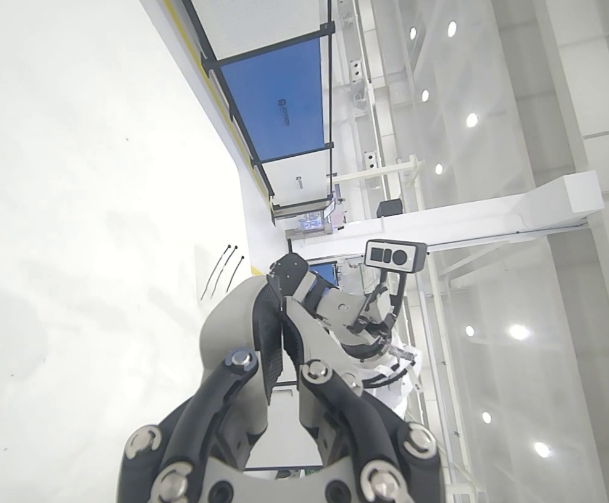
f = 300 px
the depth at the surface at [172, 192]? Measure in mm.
Roughly 392 millimeters from the viewpoint.
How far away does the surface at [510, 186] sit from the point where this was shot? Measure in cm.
Roughly 343.9 centimeters from the viewpoint.
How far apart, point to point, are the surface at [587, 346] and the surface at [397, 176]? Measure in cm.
It's about 337.8 centimeters.
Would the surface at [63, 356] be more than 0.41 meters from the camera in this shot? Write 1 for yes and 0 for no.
0
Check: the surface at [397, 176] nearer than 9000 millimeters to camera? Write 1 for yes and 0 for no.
1
